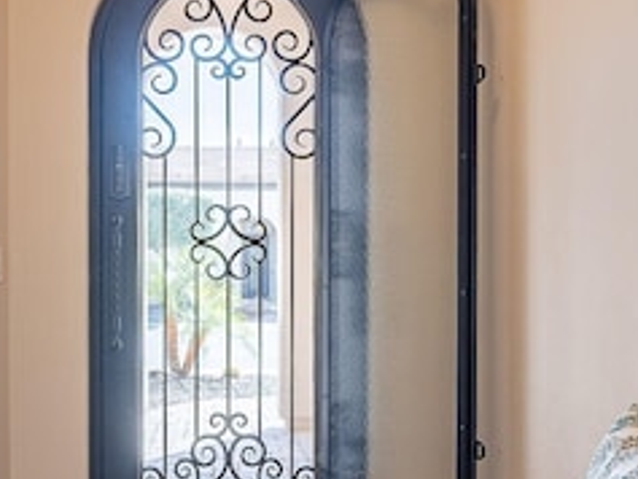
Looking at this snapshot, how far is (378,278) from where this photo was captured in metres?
3.04

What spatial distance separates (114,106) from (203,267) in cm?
69

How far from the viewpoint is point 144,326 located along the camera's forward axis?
10.5 feet

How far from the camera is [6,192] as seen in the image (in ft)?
10.1

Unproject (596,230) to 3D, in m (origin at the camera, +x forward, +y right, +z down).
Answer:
(2.12, 0.64, -0.02)

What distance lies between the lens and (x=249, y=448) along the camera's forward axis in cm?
325

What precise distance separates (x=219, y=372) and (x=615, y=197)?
1.72m

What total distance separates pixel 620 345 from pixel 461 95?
101cm

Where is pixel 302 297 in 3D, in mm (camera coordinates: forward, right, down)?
(3338, -74, 226)

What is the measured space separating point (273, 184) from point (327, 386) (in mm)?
779

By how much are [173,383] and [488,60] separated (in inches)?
63.3

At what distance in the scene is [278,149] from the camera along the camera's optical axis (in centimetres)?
326

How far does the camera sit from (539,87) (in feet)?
8.05

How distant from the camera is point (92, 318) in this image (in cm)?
314

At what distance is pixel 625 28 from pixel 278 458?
201cm

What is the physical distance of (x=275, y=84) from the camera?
3251mm

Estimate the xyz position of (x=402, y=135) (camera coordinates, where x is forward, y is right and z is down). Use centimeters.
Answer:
(298, 27, -35)

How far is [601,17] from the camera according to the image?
2076 mm
